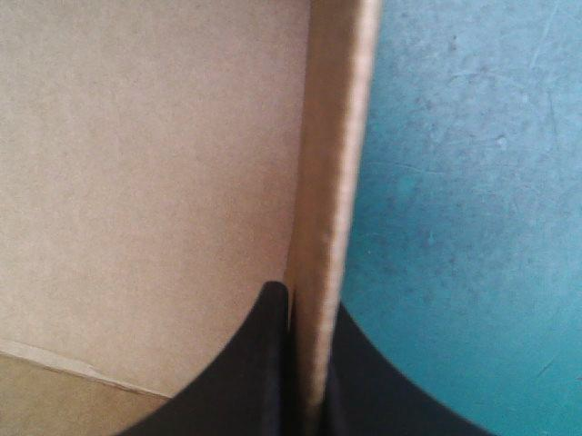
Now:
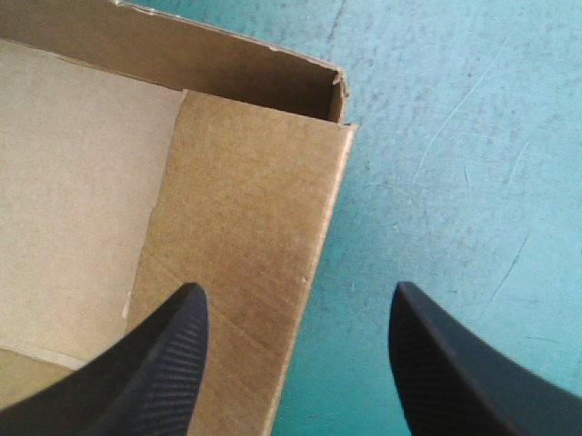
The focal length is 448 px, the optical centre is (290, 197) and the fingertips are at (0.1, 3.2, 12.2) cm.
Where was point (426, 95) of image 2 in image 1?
out of view
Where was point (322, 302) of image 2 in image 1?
[385, 263]
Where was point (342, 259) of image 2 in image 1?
[413, 196]
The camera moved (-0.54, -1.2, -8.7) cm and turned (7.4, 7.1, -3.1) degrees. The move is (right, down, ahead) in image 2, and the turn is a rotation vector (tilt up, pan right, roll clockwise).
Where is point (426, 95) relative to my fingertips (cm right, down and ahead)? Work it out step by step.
Match in image 1: out of view, so can't triangulate
Estimated depth: about 25.3 cm
Right of the camera = (x - centre x) * depth / focal length = (426 - 290) * 25.3 / 448 = 7.7 cm
Down from the camera = (y - centre y) * depth / focal length = (95 - 197) * 25.3 / 448 = -5.8 cm
Offset = (right, down, depth) - fingertips = (7.7, -5.8, 25.3) - (0.1, 3.2, 12.2) = (7.6, -9.0, 13.1) cm
Between the fingers? no
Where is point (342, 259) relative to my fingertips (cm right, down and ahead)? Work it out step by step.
Match in image 1: (413, 196)
Lens distortion: small
Corrected for the turn = (413, 196) rotated by (-7.4, -7.1, 3.1) degrees = (354, 259)
Shift in x = 354 - 342 = 12 px
Pixels from centre = 354 - 290 = 64 px
Depth = (focal length * move right - pixels from centre * move ahead) / shift = (448 * (-0.54) - 64 * (-8.7)) / 12 = (-241.92 - (-556.8)) / 12 = 314.88 / 12 = 26.2 cm
Right of the camera = (x - centre x) * depth / focal length = (342 - 290) * 26.2 / 448 = 3.0 cm
Down from the camera = (y - centre y) * depth / focal length = (259 - 197) * 26.2 / 448 = 3.6 cm
Offset = (right, down, depth) - fingertips = (3.0, 3.6, 26.2) - (0.1, 3.2, 12.2) = (2.9, 0.4, 14.0) cm
Between the fingers? no
